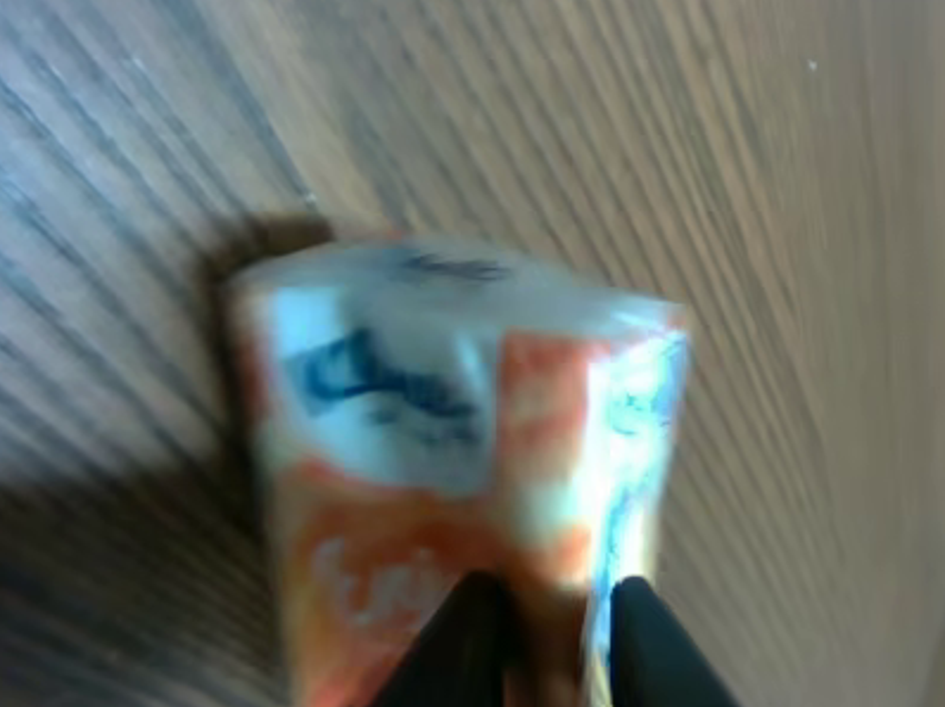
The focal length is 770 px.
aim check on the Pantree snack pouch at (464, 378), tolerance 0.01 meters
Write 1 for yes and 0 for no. 0
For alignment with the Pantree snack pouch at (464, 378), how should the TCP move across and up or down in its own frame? 0.011 meters left; 0.030 meters up
